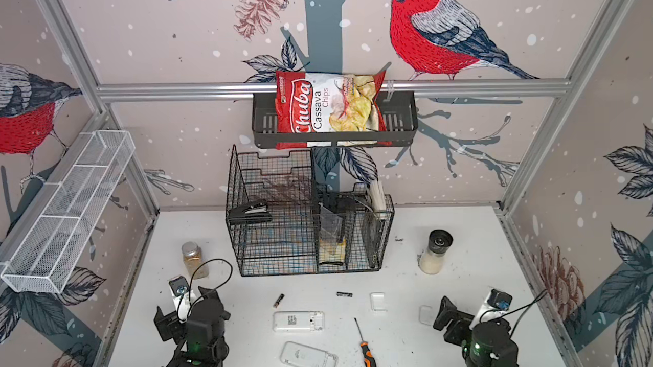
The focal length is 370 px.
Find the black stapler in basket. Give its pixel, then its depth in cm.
(250, 213), 91.1 cm
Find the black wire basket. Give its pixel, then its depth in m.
(275, 221), 0.887 m
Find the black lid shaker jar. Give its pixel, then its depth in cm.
(439, 241), 99.2 cm
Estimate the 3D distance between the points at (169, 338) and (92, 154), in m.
0.487
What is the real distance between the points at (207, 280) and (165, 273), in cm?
12.7
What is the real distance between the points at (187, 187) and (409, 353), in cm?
84.7
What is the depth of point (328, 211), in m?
0.982
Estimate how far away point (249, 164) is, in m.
1.060
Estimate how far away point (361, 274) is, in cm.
106.7
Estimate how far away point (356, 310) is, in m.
0.998
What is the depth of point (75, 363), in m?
0.884
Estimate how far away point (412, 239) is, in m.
1.150
